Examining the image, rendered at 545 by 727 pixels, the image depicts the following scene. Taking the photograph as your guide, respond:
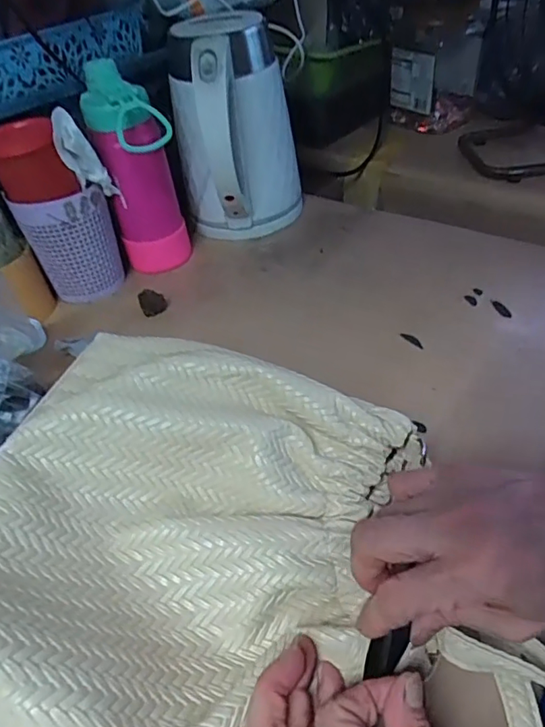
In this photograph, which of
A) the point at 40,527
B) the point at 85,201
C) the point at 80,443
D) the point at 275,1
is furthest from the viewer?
the point at 275,1

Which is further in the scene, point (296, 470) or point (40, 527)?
point (296, 470)

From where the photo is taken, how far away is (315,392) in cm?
35.0

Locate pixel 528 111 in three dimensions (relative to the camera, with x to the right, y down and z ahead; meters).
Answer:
(0.430, -0.420, 0.925)

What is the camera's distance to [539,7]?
792 millimetres

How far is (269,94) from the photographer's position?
2.065ft

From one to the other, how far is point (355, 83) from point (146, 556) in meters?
0.849

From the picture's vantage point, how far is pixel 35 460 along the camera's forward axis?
320mm

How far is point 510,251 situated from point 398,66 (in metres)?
0.473

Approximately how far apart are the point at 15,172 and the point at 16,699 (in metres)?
0.464

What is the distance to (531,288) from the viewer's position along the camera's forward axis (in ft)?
1.793

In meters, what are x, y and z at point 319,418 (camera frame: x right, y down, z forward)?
(0.031, 0.036, 0.344)

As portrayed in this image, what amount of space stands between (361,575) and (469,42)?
90.0cm

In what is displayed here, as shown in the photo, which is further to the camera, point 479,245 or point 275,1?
point 275,1

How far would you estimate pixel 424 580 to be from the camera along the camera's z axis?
8.88 inches

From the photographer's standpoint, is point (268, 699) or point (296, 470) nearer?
point (268, 699)

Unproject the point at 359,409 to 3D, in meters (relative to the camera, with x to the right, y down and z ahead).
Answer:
(0.057, 0.030, 0.348)

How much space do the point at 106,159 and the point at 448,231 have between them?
0.390 m

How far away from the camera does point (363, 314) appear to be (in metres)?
0.547

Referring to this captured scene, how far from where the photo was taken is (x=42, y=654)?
22.6cm

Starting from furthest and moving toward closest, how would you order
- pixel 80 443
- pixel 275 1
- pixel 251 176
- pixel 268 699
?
pixel 275 1 > pixel 251 176 > pixel 80 443 > pixel 268 699

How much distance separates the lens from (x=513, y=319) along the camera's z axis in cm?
51.5

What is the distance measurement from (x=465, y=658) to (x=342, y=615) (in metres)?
0.068
